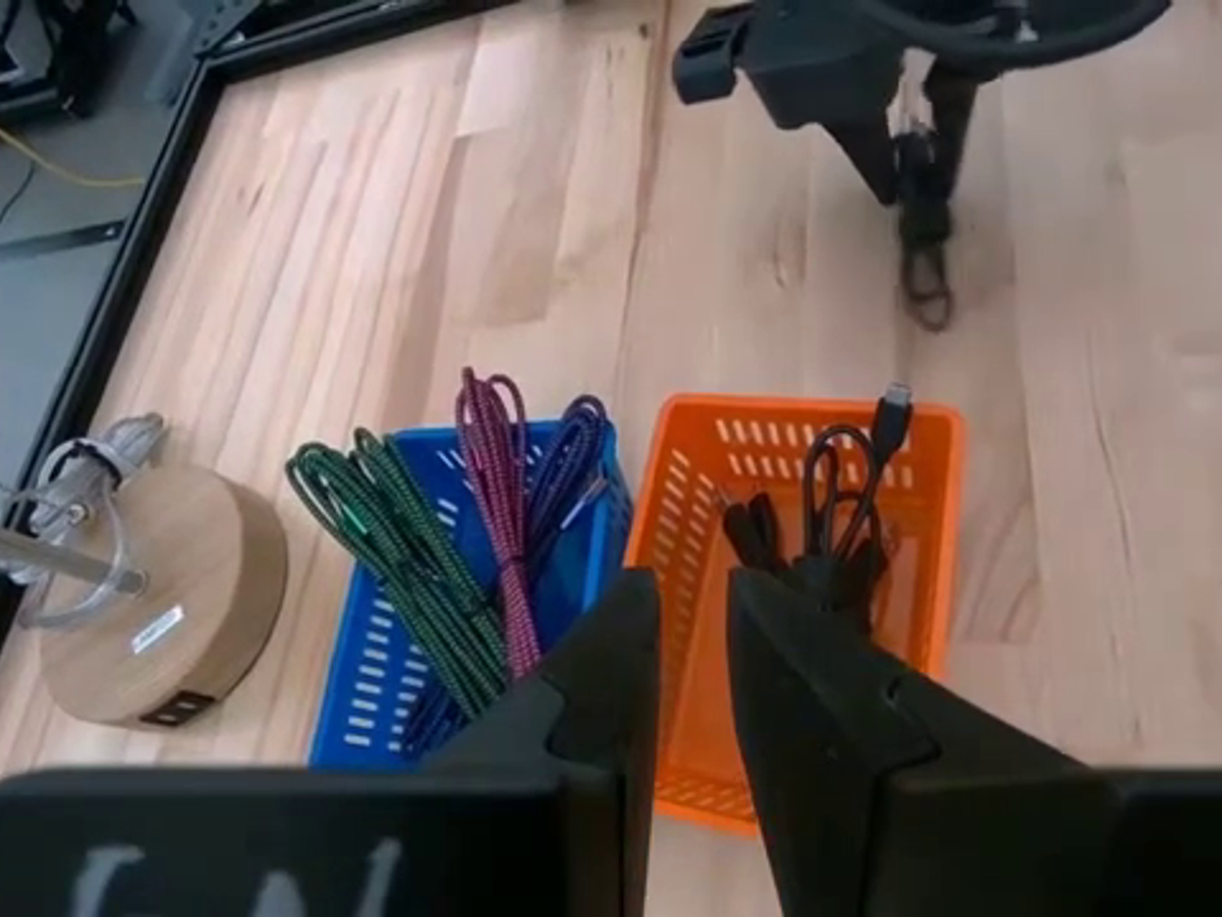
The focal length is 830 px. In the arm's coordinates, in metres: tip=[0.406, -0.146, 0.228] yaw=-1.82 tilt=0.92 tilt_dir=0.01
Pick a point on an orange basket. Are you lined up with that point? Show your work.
Orange basket: pixel (729, 441)
Spot straight below the gripper: (856, 819)
Gap right in the picture ~ -0.027 m
Gap up in the picture ~ 0.139 m
Picture right, in the arm's axes = (cos(yaw), sin(yaw)) = (cos(-1.82), sin(-1.82)) = (-0.247, -0.969)
Picture up, in the arm's axes = (-sin(yaw), cos(yaw)) = (0.969, -0.247)
Move = gap right * picture right + gap up * picture up = -0.027 * (-0.247, -0.969) + 0.139 * (0.969, -0.247) = (0.141, -0.008) m
Target = tip + move = (0.406, -0.146) + (0.141, -0.008) = (0.547, -0.154) m
Distance to move = sqrt(0.141**2 + (-0.008)**2) = 0.141 m
Lined up (within 0.02 m)? 0.141 >= 0.02, so no
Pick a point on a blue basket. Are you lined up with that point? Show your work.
Blue basket: pixel (378, 678)
Spot straight below the gripper: (856, 819)
Gap right in the picture ~ -0.186 m
Gap up in the picture ~ 0.059 m
Picture right, in the arm's axes = (cos(yaw), sin(yaw)) = (cos(-1.82), sin(-1.82)) = (-0.247, -0.969)
Picture up, in the arm's axes = (-sin(yaw), cos(yaw)) = (0.969, -0.247)
Move = gap right * picture right + gap up * picture up = -0.186 * (-0.247, -0.969) + 0.059 * (0.969, -0.247) = (0.103, 0.166) m
Target = tip + move = (0.406, -0.146) + (0.103, 0.166) = (0.509, 0.020) m
Distance to move = sqrt(0.103**2 + 0.166**2) = 0.195 m
Lined up (within 0.02 m)? 0.195 >= 0.02, so no
